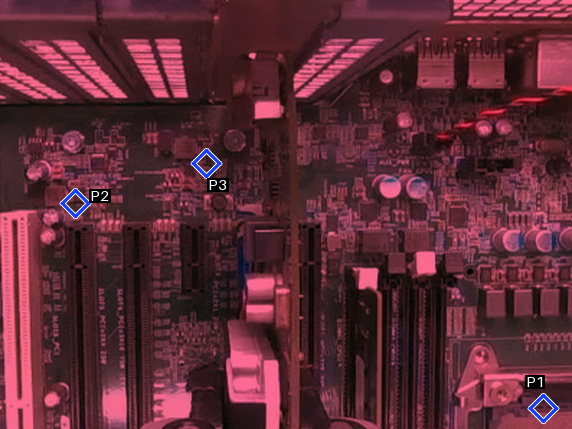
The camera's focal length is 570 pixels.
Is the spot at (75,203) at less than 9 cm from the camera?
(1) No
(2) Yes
1

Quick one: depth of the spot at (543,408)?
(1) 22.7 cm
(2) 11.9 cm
1

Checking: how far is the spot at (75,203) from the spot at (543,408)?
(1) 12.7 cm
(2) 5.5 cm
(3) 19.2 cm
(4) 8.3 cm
3

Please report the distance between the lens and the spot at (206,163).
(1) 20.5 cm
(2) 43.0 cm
1

